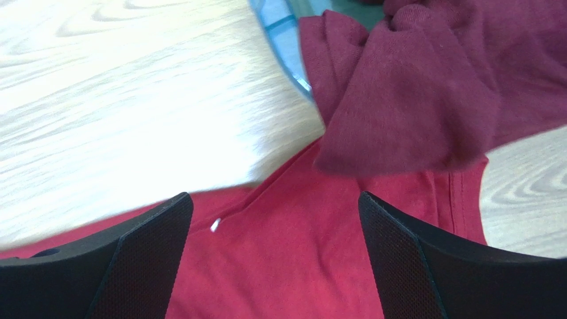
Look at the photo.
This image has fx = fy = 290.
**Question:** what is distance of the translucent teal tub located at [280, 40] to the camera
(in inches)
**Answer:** It's 5 inches away.

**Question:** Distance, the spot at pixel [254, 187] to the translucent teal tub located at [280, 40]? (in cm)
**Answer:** That's roughly 12 centimeters.

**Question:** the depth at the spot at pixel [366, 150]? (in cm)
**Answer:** The spot at pixel [366, 150] sits about 13 centimeters away.

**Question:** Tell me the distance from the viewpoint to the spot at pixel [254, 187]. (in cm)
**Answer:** Depth: 23 centimeters.

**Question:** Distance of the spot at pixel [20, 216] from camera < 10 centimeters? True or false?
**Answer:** false

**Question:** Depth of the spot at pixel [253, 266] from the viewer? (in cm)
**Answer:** The camera is 24 centimeters from the spot at pixel [253, 266].

